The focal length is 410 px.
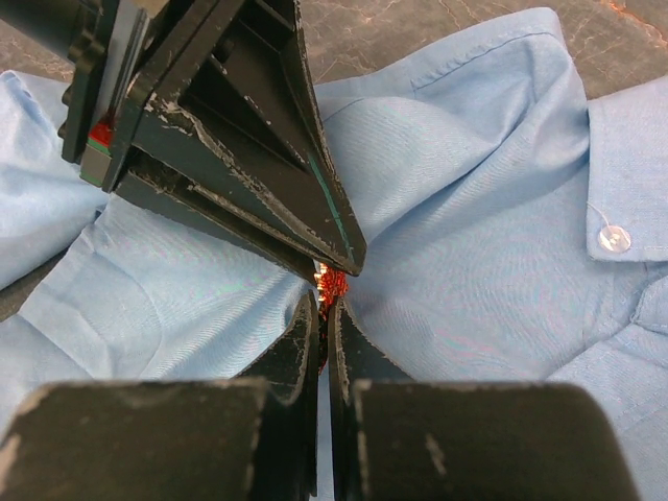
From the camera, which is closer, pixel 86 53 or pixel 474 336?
pixel 86 53

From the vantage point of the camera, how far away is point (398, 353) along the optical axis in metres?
0.168

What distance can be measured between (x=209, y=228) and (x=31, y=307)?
122 millimetres

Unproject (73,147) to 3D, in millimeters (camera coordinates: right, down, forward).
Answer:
(-78, -31, 122)

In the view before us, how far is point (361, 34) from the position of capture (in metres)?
0.257

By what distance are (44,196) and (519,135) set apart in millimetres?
232

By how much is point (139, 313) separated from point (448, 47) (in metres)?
0.190

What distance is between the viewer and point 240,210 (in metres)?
0.130

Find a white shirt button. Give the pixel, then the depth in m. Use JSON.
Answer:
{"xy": [612, 239], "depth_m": 0.171}

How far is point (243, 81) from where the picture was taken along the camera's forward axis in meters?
0.127

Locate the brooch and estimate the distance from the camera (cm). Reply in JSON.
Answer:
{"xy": [332, 279], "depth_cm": 14.9}

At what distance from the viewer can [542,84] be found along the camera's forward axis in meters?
0.186

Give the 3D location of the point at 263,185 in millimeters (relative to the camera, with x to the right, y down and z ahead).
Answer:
(-20, -20, 121)

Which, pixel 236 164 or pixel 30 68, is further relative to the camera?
pixel 30 68

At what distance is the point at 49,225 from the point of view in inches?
8.10

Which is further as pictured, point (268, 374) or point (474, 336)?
point (474, 336)

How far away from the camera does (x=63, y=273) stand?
200 mm

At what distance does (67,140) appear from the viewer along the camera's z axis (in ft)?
0.393

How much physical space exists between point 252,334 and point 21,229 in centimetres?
13.6
